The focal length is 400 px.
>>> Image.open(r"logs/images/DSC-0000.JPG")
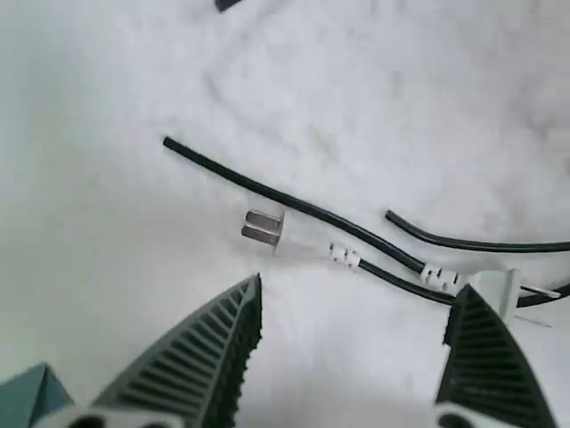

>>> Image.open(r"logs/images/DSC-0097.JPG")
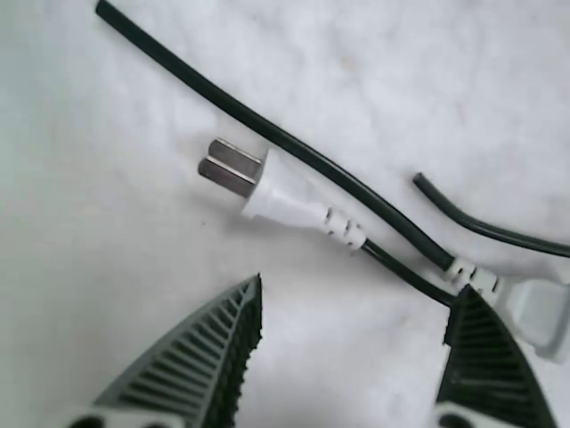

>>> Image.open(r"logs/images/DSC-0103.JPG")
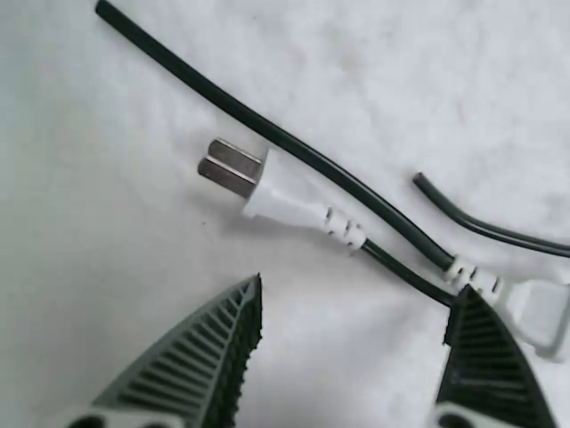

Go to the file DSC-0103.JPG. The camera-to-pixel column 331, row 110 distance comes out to 12 cm.
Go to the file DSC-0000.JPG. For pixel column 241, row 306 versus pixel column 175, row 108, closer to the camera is pixel column 241, row 306.
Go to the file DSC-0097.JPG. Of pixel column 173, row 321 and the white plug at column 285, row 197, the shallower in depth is the white plug at column 285, row 197.
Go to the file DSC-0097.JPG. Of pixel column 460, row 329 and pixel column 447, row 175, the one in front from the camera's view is pixel column 460, row 329.
